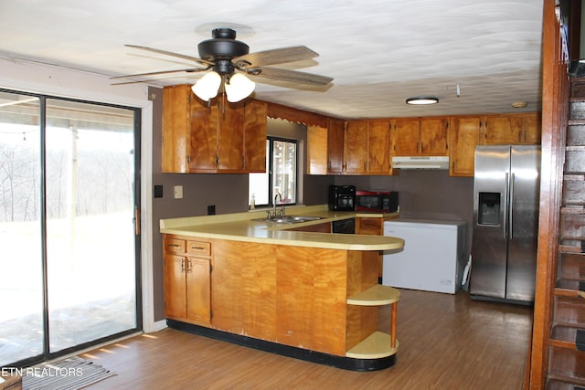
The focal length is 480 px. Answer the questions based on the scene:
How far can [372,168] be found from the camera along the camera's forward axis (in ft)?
21.1

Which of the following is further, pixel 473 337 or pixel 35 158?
pixel 473 337

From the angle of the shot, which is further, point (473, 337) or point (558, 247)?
point (473, 337)

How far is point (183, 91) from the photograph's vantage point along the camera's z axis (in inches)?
161

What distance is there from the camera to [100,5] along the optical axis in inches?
86.8

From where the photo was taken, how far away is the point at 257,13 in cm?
227

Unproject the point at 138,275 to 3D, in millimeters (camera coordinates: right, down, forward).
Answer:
(-1335, 697, 4176)

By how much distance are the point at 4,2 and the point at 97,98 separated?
61.6 inches

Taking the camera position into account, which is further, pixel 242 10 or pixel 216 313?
pixel 216 313

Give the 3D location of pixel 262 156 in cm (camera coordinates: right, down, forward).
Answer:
(-30, -39, 495)

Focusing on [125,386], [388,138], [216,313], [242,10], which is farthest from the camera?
[388,138]

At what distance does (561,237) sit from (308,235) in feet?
5.96

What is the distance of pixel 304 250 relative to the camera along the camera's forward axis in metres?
3.56

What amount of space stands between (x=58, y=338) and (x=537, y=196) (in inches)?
181

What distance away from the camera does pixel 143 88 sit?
4051mm

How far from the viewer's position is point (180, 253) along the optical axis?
421cm

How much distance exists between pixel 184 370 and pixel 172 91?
2.27m

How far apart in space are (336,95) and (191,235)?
1.87m

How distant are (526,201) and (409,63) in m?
2.72

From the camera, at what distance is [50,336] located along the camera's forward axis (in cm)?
357

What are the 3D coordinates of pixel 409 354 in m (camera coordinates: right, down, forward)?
(0.91, 1.24, 3.73)

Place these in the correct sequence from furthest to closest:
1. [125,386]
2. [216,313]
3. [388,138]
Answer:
[388,138] > [216,313] > [125,386]

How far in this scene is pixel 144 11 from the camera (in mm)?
2279
